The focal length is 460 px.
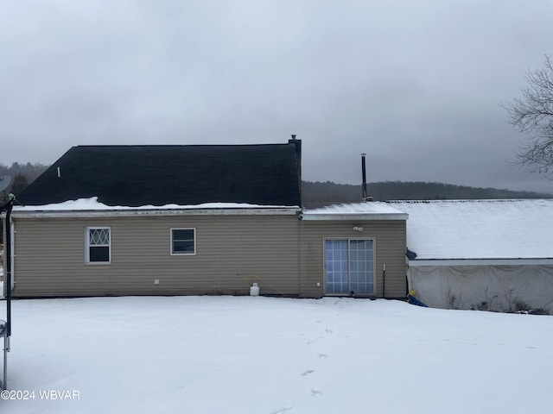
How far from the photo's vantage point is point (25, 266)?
14.1m

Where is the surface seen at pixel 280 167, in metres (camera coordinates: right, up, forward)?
(0.14, 1.45, 16.84)

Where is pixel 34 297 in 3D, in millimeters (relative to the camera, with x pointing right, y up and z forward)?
(-7455, -2814, 14055)

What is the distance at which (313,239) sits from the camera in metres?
14.0

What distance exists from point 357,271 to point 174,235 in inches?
228

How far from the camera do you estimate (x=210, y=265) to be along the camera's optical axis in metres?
14.0

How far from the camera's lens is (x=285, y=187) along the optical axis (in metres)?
15.3

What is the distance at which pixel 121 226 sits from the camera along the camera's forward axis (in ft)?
46.4

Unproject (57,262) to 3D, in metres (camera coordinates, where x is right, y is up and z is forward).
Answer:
(-6.78, -1.73, 14.10)

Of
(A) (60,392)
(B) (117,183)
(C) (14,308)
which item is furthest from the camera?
(B) (117,183)

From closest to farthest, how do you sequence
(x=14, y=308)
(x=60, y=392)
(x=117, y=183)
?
(x=60, y=392) < (x=14, y=308) < (x=117, y=183)

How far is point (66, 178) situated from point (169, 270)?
18.3ft

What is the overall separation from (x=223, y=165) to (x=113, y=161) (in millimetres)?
4284

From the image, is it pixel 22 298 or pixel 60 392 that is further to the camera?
pixel 22 298

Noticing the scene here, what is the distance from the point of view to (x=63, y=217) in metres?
14.0

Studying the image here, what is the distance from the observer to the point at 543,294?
47.4 feet

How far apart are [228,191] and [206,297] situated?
356 cm

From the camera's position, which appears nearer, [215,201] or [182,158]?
[215,201]

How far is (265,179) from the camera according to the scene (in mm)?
15906

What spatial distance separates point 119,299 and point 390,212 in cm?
854

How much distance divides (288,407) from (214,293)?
8861 millimetres

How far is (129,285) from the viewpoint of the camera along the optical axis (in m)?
14.1

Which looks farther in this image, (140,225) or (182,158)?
(182,158)
